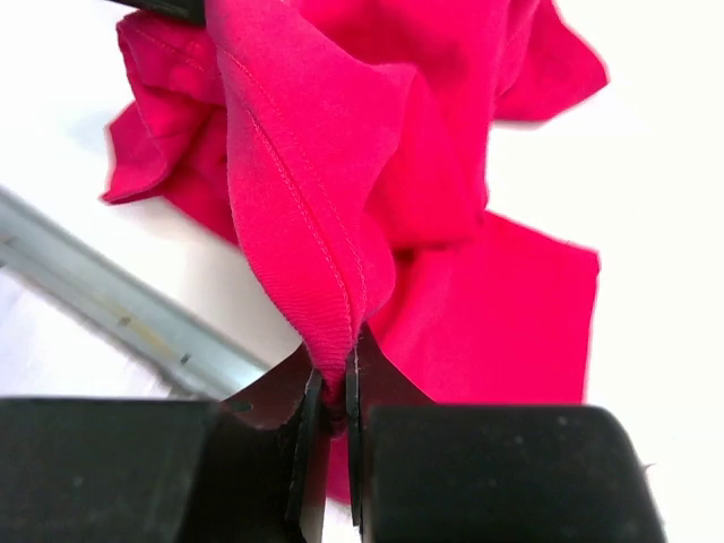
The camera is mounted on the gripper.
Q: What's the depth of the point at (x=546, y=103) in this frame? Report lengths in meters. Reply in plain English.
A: From where the picture was taken, the point at (x=546, y=103) is about 0.309 meters away.
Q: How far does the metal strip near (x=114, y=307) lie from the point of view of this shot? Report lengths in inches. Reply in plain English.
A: The range from the camera to the metal strip near (x=114, y=307) is 11.8 inches.
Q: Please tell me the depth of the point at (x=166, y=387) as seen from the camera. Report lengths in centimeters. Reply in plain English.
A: Along the camera's viewing axis, the point at (x=166, y=387) is 29.3 centimeters out.
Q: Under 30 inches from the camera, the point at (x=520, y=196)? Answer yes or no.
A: Yes.
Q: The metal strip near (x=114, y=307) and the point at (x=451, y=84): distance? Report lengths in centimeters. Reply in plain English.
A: In the real scene, the metal strip near (x=114, y=307) and the point at (x=451, y=84) are separated by 25.6 centimeters, point to point.
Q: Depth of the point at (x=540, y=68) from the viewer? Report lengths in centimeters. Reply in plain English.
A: Looking through the camera, the point at (x=540, y=68) is about 31.2 centimeters away.
